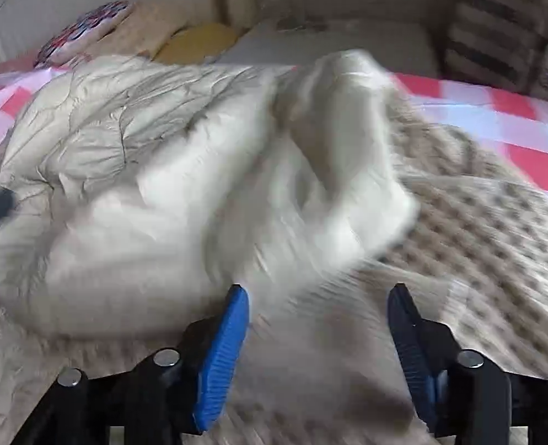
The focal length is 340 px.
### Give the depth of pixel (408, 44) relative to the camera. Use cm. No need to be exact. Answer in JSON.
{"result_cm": 70}

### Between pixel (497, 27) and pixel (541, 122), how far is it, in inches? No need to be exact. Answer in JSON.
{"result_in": 16}

